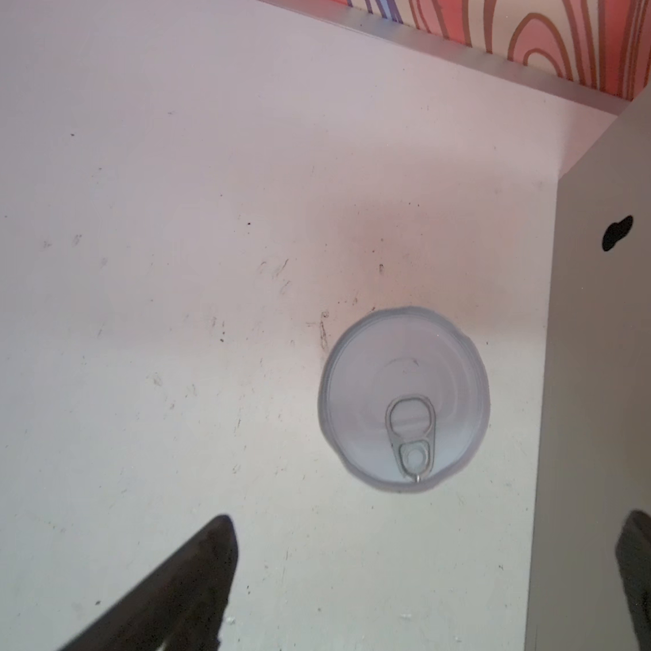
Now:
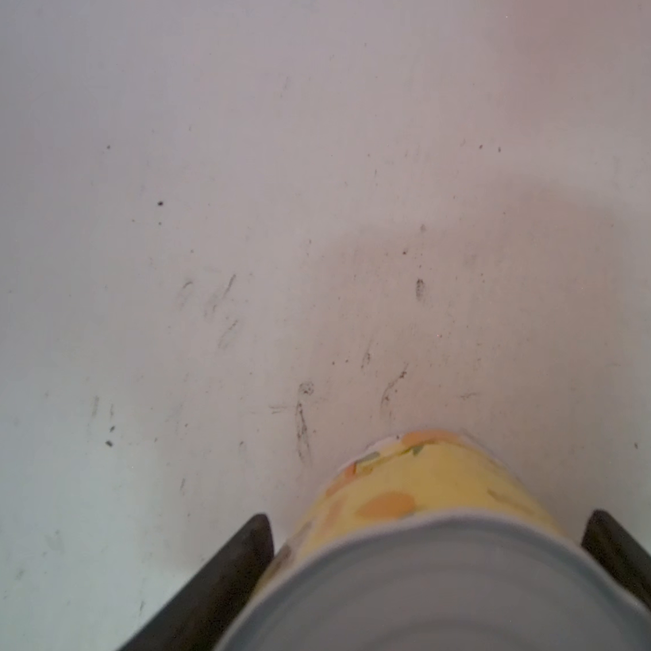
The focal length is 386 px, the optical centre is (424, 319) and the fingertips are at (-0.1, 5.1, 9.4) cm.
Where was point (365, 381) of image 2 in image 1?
[354, 311]
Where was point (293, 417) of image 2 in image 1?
[318, 328]
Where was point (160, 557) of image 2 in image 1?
[248, 397]
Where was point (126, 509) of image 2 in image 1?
[230, 373]
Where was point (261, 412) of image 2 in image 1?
[302, 326]
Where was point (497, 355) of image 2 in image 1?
[419, 300]
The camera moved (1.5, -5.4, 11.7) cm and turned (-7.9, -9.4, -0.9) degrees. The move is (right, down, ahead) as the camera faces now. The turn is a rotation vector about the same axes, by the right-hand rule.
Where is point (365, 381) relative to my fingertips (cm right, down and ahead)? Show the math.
Match in image 1: (354, 311)
Lens distortion: small
Without the rotation = (354, 311) rotated by (7.9, 9.4, 0.9) degrees = (418, 257)
Parallax in y = 257 − 381 = -124 px
Pixels from centre = 257 − 319 = -62 px
Depth = (focal length × move down − pixels from centre × move ahead) ÷ parallax = (386 × (-5.4) − (-62) × 11.7) ÷ (-124) = (-2084.4 − (-725.4)) ÷ (-124) = -1359 ÷ (-124) = 11.0 cm
Right of the camera = (x − centre x) × depth ÷ focal length = (365 − 424) × 11.0 ÷ 386 = -1.7 cm
Down from the camera = (y − centre y) × depth ÷ focal length = (381 − 319) × 11.0 ÷ 386 = 1.8 cm
Offset = (right, down, depth) − fingertips = (-1.7, 1.8, 11.0) − (-0.1, 5.1, 9.4) = (-1.6, -3.3, 1.6) cm
Would the fingertips close on that exact spot? no
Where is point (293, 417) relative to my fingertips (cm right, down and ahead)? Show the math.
Match in image 1: (318, 328)
Lens distortion: small
Without the rotation = (318, 328) rotated by (7.9, 9.4, 0.9) degrees = (384, 274)
Parallax in y = 274 − 417 = -143 px
Pixels from centre = 274 − 319 = -45 px
Depth = (focal length × move down − pixels from centre × move ahead) ÷ parallax = (386 × (-5.4) − (-45) × 11.7) ÷ (-143) = (-2084.4 − (-526.5)) ÷ (-143) = -1557.9 ÷ (-143) = 10.9 cm
Right of the camera = (x − centre x) × depth ÷ focal length = (293 − 424) × 10.9 ÷ 386 = -3.7 cm
Down from the camera = (y − centre y) × depth ÷ focal length = (417 − 319) × 10.9 ÷ 386 = 2.8 cm
Offset = (right, down, depth) − fingertips = (-3.7, 2.8, 10.9) − (-0.1, 5.1, 9.4) = (-3.6, -2.3, 1.5) cm
Would the fingertips close on that exact spot? no
